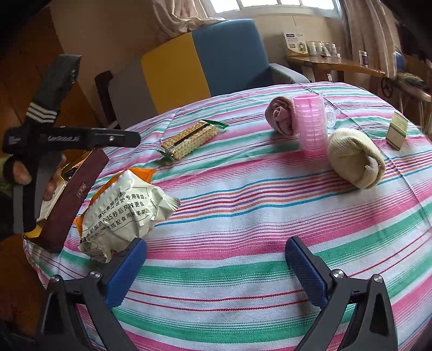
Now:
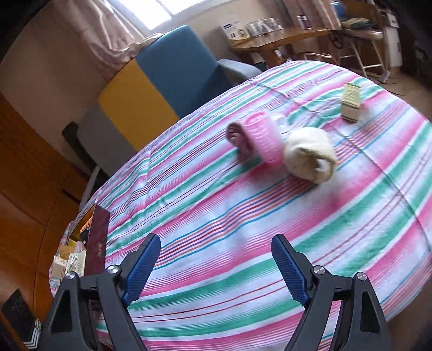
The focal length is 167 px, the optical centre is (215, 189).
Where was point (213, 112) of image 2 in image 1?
[253, 97]
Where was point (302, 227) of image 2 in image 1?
[333, 231]
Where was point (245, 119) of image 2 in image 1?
[296, 96]
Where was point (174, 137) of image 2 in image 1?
[204, 107]
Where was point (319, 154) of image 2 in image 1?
[371, 152]
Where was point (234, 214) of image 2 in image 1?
[252, 192]
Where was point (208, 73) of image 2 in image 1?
[256, 71]
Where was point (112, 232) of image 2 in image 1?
[101, 178]
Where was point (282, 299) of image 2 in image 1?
[285, 320]
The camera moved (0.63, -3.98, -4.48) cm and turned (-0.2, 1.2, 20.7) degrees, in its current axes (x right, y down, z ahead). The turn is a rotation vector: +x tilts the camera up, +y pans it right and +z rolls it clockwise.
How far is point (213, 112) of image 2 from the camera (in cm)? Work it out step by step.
In image 1: (253, 97)
Lens distortion: too large to triangulate
Depth by eye ≈ 37.8 cm
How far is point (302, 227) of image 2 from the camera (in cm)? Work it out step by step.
In image 1: (333, 231)
Lens distortion: too large to triangulate
Depth by eye ≈ 14.8 cm
